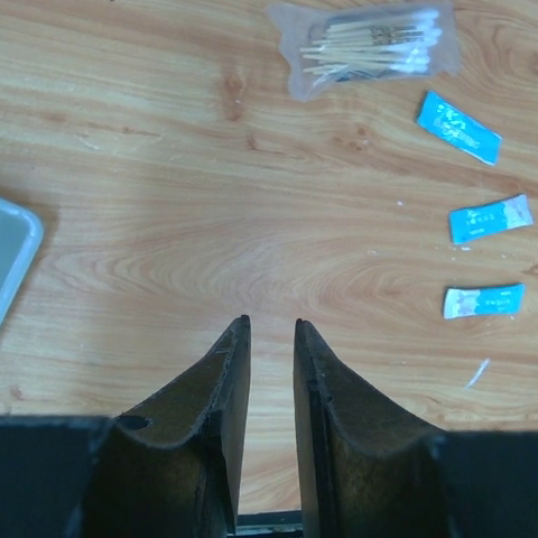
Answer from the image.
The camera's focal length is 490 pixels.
Operator: What distance along the pointing axis separates the jaws from the teal-topped packet at (x=443, y=120)? (in m) Format: JSON
Robot: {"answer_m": 0.222}
Operator: How far should the hand move laterally to line up with the teal-topped packet at (x=443, y=120)? (in m) Format: JSON Use signs: + is right.
Robot: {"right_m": 0.120}
